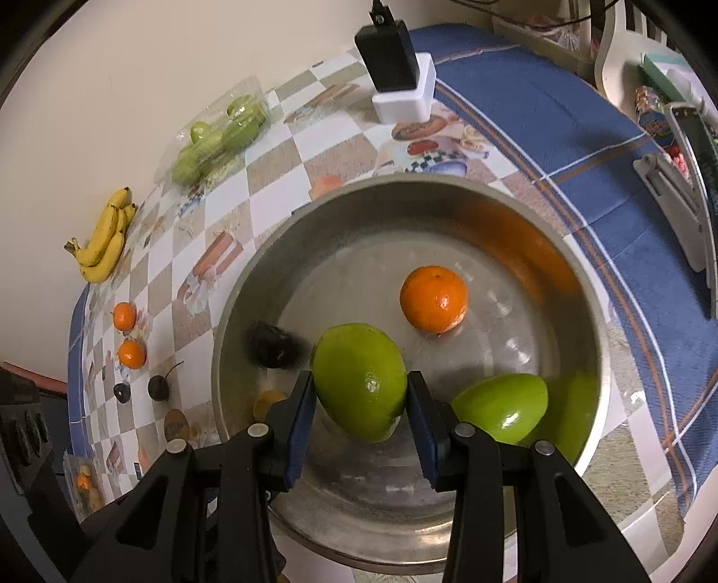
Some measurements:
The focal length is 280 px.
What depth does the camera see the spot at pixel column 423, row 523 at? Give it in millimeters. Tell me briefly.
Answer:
That's 123 mm.
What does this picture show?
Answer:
It shows a gripper holding a green fruit above a metal bowl on a table with various other fruits around it.
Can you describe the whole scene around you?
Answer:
My black gripper is holding a green fruit over a large metal bowl that has an orange fruit and another green fruit in it. The bowl sits on a checkered tablecloth with food pictures and a blue border. Bananas, small orange fruits, dark round fruits and a clear pack of green fruit are on the table to the left, near a plain wall.
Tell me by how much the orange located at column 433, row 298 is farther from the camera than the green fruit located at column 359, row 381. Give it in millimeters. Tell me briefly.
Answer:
Just about 32 mm.
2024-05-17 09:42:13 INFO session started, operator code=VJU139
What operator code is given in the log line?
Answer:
The operator code is VJU139.
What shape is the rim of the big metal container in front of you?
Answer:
Its rim is round.
